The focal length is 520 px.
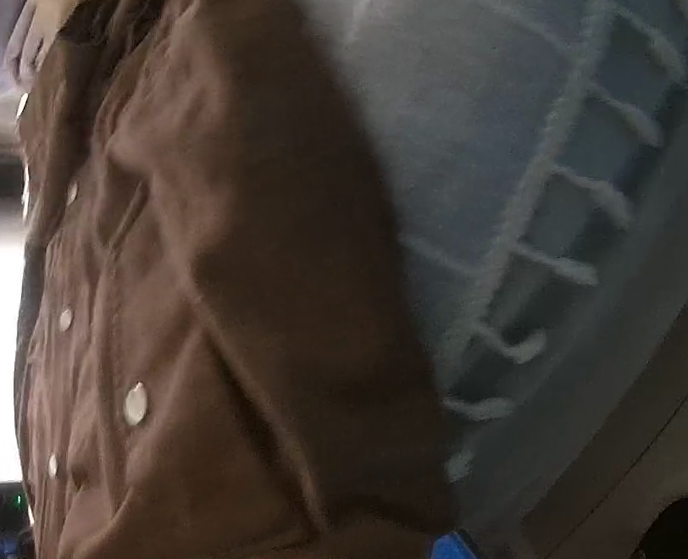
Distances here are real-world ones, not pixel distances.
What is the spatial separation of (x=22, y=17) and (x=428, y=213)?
2.887 ft

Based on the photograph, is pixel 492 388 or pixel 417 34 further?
pixel 492 388

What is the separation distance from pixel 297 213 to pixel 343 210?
0.51 inches

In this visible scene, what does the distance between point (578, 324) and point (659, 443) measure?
485 mm

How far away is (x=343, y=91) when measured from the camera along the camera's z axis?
148 millimetres

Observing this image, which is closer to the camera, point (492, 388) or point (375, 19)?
point (375, 19)

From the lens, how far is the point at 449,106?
141 millimetres

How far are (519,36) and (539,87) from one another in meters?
0.016

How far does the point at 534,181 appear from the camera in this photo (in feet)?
0.498

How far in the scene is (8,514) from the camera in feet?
1.536

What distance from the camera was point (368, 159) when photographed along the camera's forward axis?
15.0cm

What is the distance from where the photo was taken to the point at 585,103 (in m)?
0.143

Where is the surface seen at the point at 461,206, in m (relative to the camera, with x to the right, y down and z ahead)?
(0.035, -0.022, 0.151)

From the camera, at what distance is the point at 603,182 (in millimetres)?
158

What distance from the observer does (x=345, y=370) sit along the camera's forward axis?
0.148 m

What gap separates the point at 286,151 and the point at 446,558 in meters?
0.113

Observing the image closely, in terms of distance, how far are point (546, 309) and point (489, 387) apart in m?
0.035

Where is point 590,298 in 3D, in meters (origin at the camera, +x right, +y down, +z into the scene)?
(0.095, 0.002, 0.187)

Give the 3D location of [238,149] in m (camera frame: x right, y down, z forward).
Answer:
(-0.029, -0.039, 0.149)

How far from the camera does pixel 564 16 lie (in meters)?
0.130
